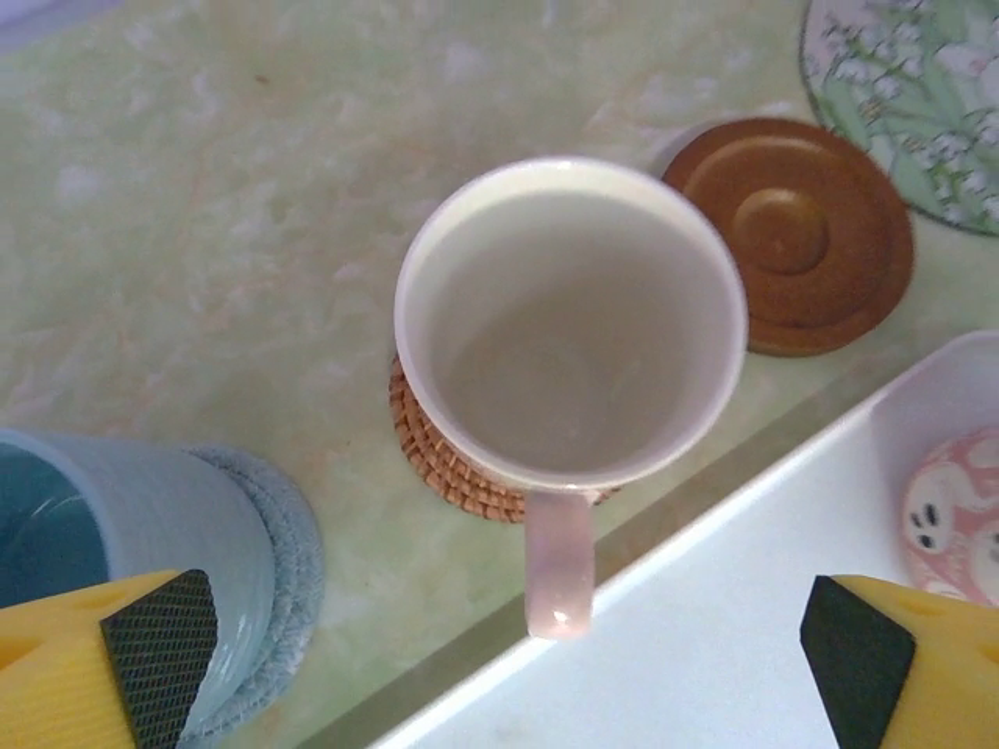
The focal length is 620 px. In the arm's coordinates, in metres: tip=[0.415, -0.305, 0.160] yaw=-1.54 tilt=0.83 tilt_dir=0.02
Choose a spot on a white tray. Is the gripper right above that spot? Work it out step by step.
White tray: at (689, 662)
Spot straight below the gripper: (503, 570)
Gap right in the picture ≈ 0.067 m
Gap up in the picture ≈ -0.030 m
Picture right, in the arm's axes = (cos(yaw), sin(yaw)) = (cos(-1.54), sin(-1.54)) = (0.031, -1.000)
Picture up, in the arm's axes = (-sin(yaw), cos(yaw)) = (1.000, 0.031)
Move = gap right * picture right + gap up * picture up = 0.067 * (0.031, -1.000) + (-0.030) * (1.000, 0.031) = (-0.028, -0.068) m
New position = tip + move = (0.415, -0.305) + (-0.028, -0.068) = (0.387, -0.373) m
Distance to move = sqrt((-0.028)^2 + (-0.068)^2) = 0.074 m
Lined up (within 0.02 m)? 0.074 >= 0.02, so no
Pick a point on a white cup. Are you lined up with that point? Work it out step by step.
White cup: at (570, 300)
Spot straight below the gripper: (503, 570)
Gap right in the picture ≈ 0.021 m
Gap up in the picture ≈ 0.086 m
Picture right, in the arm's axes = (cos(yaw), sin(yaw)) = (cos(-1.54), sin(-1.54)) = (0.031, -1.000)
Picture up, in the arm's axes = (-sin(yaw), cos(yaw)) = (1.000, 0.031)
Move = gap right * picture right + gap up * picture up = 0.021 * (0.031, -1.000) + 0.086 * (1.000, 0.031) = (0.087, -0.018) m
New position = tip + move = (0.415, -0.305) + (0.087, -0.018) = (0.502, -0.323) m
Distance to move = sqrt(0.087^2 + (-0.018)^2) = 0.089 m
Lined up (within 0.02 m)? 0.089 >= 0.02, so no
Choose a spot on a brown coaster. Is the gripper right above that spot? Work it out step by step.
Brown coaster: at (809, 217)
Spot straight below the gripper: (503, 570)
Gap right in the picture ≈ 0.130 m
Gap up in the picture ≈ 0.147 m
Picture right, in the arm's axes = (cos(yaw), sin(yaw)) = (cos(-1.54), sin(-1.54)) = (0.031, -1.000)
Picture up, in the arm's axes = (-sin(yaw), cos(yaw)) = (1.000, 0.031)
Move = gap right * picture right + gap up * picture up = 0.130 * (0.031, -1.000) + 0.147 * (1.000, 0.031) = (0.151, -0.125) m
New position = tip + move = (0.415, -0.305) + (0.151, -0.125) = (0.566, -0.430) m
Distance to move = sqrt(0.151^2 + (-0.125)^2) = 0.196 m
Lined up (within 0.02 m)? 0.196 >= 0.02, so no
